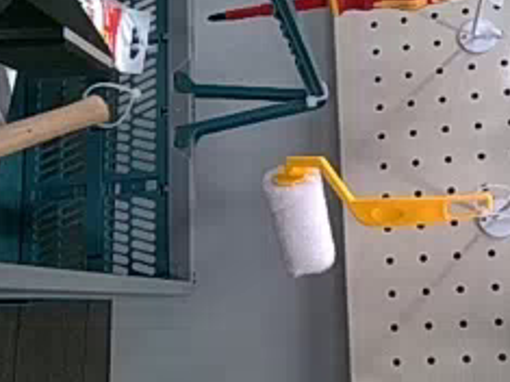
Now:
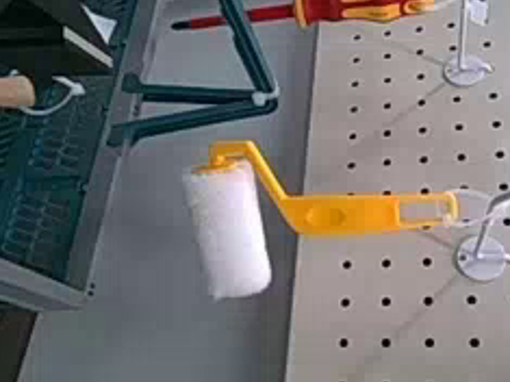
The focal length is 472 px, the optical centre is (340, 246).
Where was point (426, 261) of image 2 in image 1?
[453, 223]
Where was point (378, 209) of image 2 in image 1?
[430, 207]
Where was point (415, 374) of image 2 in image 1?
[451, 314]
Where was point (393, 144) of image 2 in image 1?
[417, 114]
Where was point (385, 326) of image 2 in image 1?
[424, 278]
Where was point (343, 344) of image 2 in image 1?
[392, 294]
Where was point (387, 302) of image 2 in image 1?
[424, 259]
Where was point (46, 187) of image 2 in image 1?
[127, 188]
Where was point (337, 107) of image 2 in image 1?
[361, 77]
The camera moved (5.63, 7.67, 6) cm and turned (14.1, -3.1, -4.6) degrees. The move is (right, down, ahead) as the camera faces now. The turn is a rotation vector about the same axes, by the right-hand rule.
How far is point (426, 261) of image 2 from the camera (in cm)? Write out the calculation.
In image 1: (453, 223)
Lens distortion: small
Without the rotation = (453, 223) rotated by (-14.1, 3.1, 4.6) degrees = (480, 351)
Parallax in y = 351 − 261 = 90 px
Pixels from centre = 351 − 246 = 105 px
Depth = (focal length × move down − pixels from centre × move ahead) ÷ parallax = (472 × 7.67 − 105 × 6) ÷ 90 = (3620.24 − 630) ÷ 90 = 2990.24 ÷ 90 = 33.2 cm
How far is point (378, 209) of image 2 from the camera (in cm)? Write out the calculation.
In image 1: (430, 207)
Lens distortion: small
Without the rotation = (430, 207) rotated by (-14.1, 3.1, 4.6) degrees = (456, 333)
Parallax in y = 333 − 209 = 124 px
Pixels from centre = 333 − 246 = 87 px
Depth = (focal length × move down − pixels from centre × move ahead) ÷ parallax = (472 × 7.67 − 87 × 6) ÷ 124 = (3620.24 − 522) ÷ 124 = 3098.24 ÷ 124 = 25.0 cm
